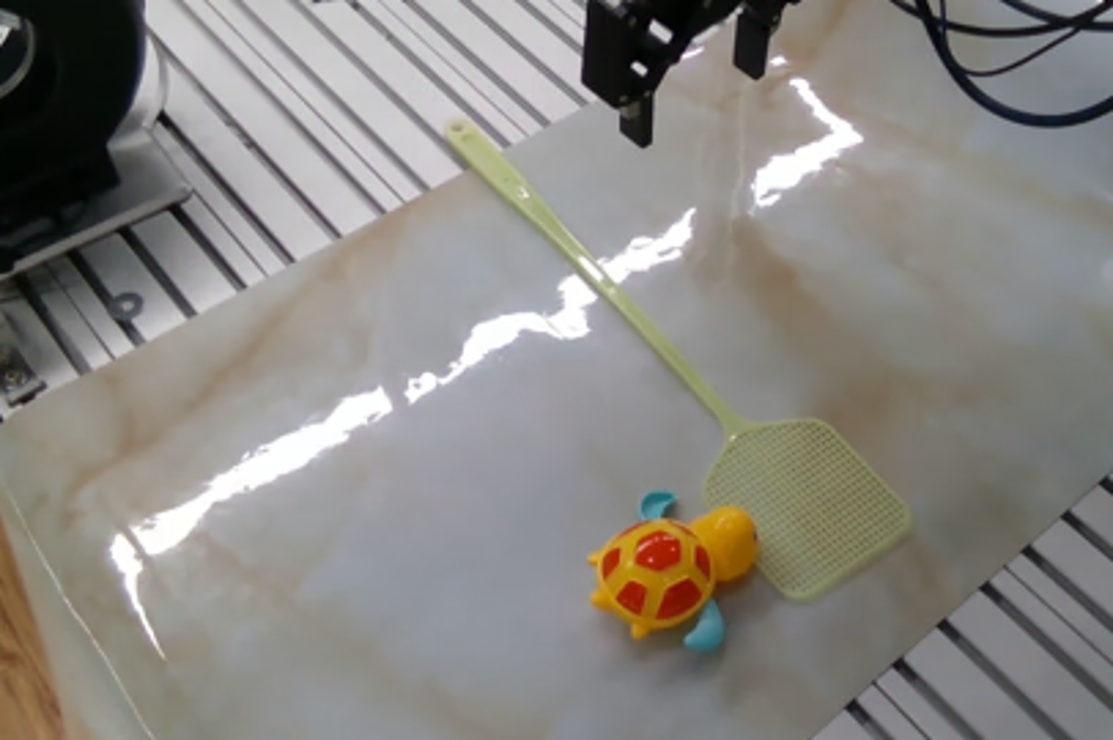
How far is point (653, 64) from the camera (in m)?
0.677
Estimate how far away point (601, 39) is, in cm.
65.3
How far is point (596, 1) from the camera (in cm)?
64.2
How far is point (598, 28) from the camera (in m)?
0.655
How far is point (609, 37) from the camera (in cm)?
64.7
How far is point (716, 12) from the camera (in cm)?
68.8
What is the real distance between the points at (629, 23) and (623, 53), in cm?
1.8
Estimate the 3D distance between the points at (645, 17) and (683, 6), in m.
0.031
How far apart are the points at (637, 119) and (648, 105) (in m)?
0.012
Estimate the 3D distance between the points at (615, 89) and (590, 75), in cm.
1.9
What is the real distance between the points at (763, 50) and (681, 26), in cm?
9.2
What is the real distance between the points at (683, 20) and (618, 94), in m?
0.051
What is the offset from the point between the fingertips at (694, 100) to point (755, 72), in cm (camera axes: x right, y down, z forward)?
3.6, -1.9, 1.2
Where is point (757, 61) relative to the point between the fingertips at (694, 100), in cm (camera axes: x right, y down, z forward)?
3.7, -2.4, 0.5
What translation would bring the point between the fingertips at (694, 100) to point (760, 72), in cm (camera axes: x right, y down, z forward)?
3.9, -1.8, 1.0
